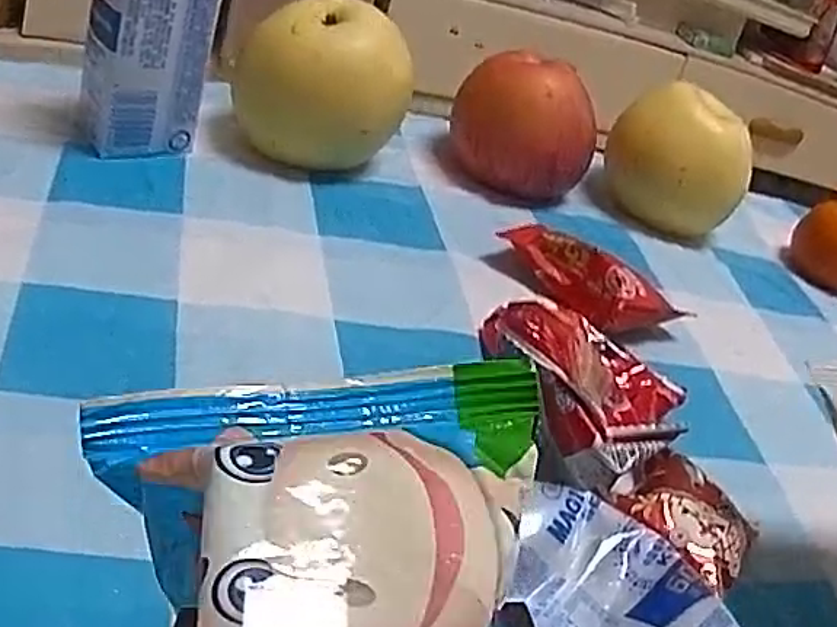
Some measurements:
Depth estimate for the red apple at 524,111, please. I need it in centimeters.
Its depth is about 39.8cm.
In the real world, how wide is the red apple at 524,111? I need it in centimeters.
Somewhere near 7.1cm.
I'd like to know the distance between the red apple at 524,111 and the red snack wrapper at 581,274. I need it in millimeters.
Around 95mm, point to point.
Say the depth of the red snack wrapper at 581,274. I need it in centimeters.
It's roughly 35.7cm from the lens.
